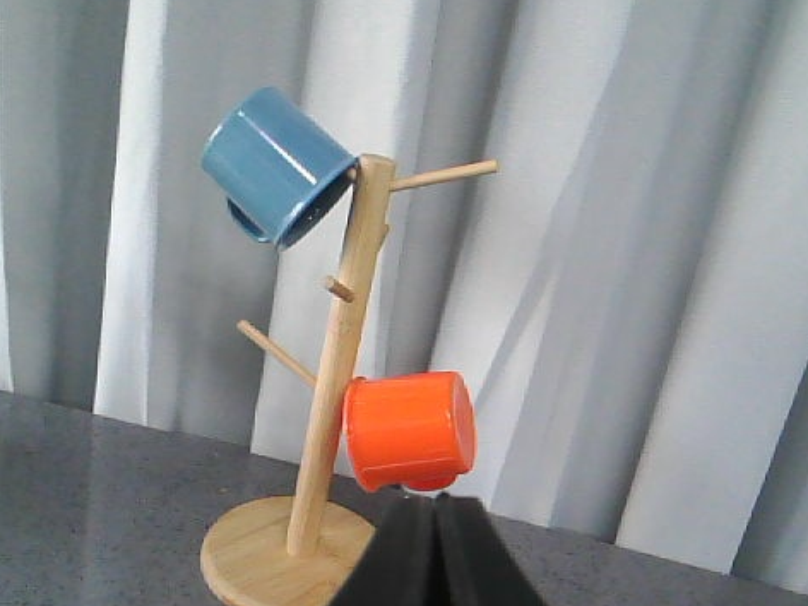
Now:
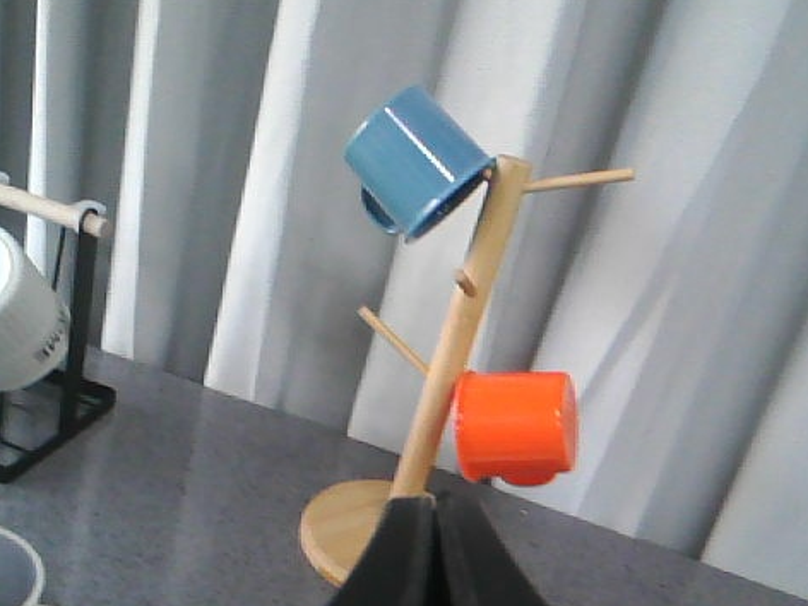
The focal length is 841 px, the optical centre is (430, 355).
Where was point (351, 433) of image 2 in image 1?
[255, 449]
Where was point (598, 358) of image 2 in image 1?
[494, 352]
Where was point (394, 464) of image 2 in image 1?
[294, 480]
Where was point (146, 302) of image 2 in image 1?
[21, 331]
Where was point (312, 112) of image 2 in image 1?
[176, 120]
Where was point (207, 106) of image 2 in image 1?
[66, 121]
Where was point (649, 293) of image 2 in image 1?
[538, 282]
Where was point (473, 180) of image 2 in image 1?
[339, 181]
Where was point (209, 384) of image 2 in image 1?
[99, 411]
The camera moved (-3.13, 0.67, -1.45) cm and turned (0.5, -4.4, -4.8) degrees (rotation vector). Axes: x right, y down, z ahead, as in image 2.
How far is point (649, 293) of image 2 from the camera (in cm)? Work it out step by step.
In image 1: (538, 282)
Lens distortion: small
Without the rotation = (538, 282) rotated by (-0.5, 4.4, 4.8) degrees = (610, 301)
Disparity in x = 610 − 649 = -39 px
Pixels from centre = 610 − 430 = 180 px
Depth = (focal length × move right − pixels from centre × move ahead) ÷ disparity = (841 × (-3.13) − 180 × (-1.45)) ÷ (-39) = (-2632.33 − (-261)) ÷ (-39) = -2371.33 ÷ (-39) = 60.8 cm
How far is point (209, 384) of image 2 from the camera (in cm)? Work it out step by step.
In image 1: (99, 411)
Lens distortion: small
Without the rotation = (99, 411) rotated by (-0.5, 4.4, 4.8) degrees = (168, 392)
Disparity in x = 168 − 209 = -41 px
Pixels from centre = 168 − 430 = -262 px
Depth = (focal length × move right − pixels from centre × move ahead) ÷ disparity = (841 × (-3.13) − (-262) × (-1.45)) ÷ (-41) = (-2632.33 − 379.9) ÷ (-41) = -3012.23 ÷ (-41) = 73.5 cm
